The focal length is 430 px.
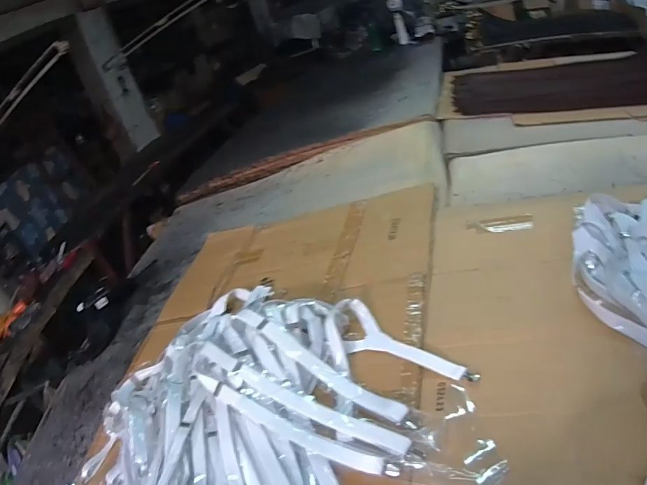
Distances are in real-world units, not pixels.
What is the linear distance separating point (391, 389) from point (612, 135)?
100.6 cm

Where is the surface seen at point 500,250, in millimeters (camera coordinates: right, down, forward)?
(350, 10, 810)

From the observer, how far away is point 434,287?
0.805 metres

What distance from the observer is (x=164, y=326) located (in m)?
1.105

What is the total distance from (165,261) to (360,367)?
0.992 metres

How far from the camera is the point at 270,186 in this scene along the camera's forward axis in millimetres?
1624

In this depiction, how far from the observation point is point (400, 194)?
3.767ft

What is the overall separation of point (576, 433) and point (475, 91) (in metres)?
1.420

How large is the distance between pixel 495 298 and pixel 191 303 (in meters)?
0.806

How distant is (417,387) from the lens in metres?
0.629

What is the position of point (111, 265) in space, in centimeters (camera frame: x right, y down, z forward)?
(-107.0, 7.7, 197.0)

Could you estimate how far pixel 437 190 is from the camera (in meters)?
1.108

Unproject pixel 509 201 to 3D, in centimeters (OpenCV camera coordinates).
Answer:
(42.6, -10.3, 93.7)

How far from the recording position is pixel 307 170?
1.560m

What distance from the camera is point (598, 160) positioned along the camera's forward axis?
933 mm

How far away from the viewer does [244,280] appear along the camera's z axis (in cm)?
111.4

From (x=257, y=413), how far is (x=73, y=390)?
2.524ft
